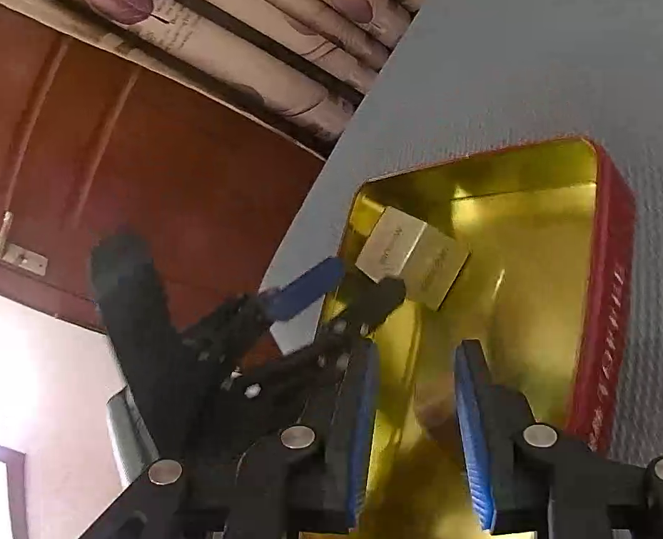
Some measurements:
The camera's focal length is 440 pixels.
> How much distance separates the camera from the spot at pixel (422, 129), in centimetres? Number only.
32.7
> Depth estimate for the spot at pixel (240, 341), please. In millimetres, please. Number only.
213
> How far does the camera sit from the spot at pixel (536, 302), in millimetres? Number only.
198
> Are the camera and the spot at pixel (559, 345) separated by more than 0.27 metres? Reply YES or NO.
NO
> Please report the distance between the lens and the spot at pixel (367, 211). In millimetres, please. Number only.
289
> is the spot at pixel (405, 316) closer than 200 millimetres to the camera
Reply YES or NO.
NO
